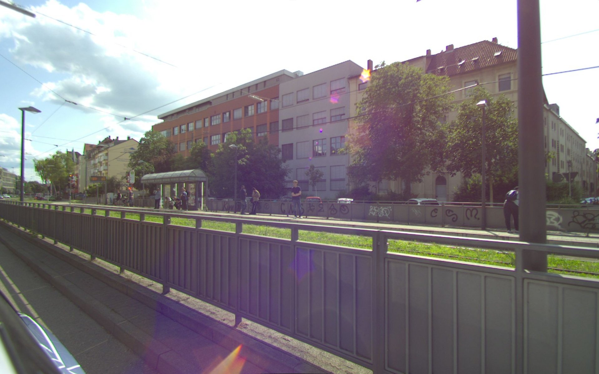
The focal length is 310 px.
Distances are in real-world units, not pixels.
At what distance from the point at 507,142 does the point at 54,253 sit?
22358mm

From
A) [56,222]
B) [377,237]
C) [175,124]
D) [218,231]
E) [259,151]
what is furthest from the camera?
[175,124]

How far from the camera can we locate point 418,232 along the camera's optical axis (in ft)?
34.9

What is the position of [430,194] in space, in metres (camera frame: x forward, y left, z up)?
(37.38, -16.23, -0.96)

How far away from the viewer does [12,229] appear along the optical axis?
1149 centimetres

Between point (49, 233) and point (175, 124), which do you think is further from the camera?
point (175, 124)

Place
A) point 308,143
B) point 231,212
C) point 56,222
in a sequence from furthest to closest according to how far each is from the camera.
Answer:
point 308,143 > point 231,212 > point 56,222

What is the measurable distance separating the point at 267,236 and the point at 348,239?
2.88 meters

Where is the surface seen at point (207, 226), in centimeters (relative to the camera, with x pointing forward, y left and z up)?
(1595, 449, -201)

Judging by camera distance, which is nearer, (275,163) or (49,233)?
(49,233)

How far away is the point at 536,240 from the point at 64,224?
1191 centimetres

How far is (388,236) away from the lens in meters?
11.4

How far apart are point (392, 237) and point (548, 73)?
10213 millimetres

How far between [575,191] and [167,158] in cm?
5228

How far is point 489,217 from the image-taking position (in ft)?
37.4

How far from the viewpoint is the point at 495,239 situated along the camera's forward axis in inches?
361

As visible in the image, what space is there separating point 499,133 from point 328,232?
555 inches

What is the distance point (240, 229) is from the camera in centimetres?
1438

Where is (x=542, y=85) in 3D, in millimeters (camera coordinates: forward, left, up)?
(1544, -1232, 485)

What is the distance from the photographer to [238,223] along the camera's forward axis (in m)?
17.1

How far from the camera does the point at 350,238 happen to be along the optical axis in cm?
1110

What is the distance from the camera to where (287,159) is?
53.0 m

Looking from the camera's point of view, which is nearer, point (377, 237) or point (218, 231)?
point (377, 237)
